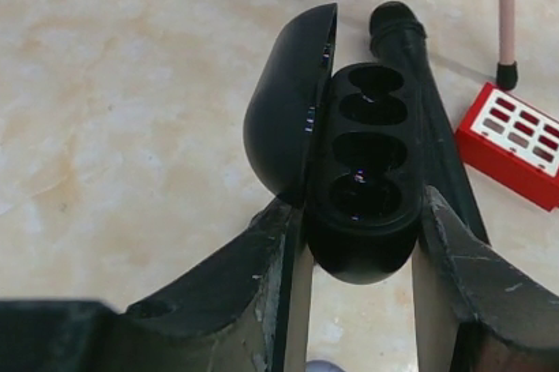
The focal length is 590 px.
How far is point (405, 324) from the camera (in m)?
0.385
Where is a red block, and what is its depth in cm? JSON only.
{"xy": [517, 145], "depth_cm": 45.9}
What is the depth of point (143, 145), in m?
0.426
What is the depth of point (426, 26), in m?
0.575
